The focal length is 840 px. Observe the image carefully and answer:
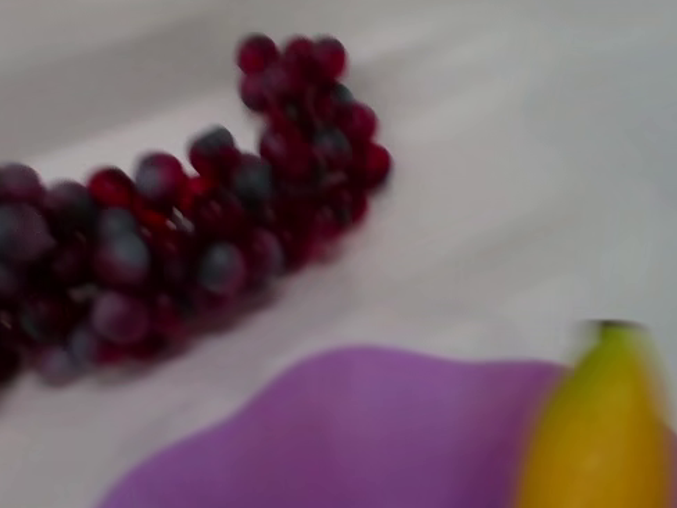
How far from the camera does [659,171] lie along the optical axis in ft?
1.127

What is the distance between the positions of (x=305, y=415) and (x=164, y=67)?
180 millimetres

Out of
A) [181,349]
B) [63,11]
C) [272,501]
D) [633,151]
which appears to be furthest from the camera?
[63,11]

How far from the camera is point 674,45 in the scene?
38.2 centimetres

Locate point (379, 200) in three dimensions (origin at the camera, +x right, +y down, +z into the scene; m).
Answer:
(0.016, -0.021, 0.336)

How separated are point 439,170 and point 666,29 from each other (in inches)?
5.19

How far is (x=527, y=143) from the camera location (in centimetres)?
35.2

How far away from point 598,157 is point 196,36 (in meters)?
0.184

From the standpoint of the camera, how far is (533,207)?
335 mm

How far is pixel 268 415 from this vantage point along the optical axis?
28.0 cm

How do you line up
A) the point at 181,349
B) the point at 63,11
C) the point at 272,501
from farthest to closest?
the point at 63,11 → the point at 181,349 → the point at 272,501

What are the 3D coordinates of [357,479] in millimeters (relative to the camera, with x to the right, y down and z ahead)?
(6, 73, 269)

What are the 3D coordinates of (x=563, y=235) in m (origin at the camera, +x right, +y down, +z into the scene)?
(0.087, -0.007, 0.327)

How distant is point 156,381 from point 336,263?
80mm

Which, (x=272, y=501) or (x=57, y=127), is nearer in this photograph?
(x=272, y=501)

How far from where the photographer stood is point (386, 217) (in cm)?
33.2

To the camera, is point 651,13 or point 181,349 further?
point 651,13

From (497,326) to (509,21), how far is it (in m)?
0.158

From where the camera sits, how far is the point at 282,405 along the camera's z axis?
0.282 metres

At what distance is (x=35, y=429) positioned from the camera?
0.931ft

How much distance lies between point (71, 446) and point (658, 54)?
293 mm

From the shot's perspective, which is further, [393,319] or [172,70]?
[172,70]

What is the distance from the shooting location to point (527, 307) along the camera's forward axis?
12.21 inches
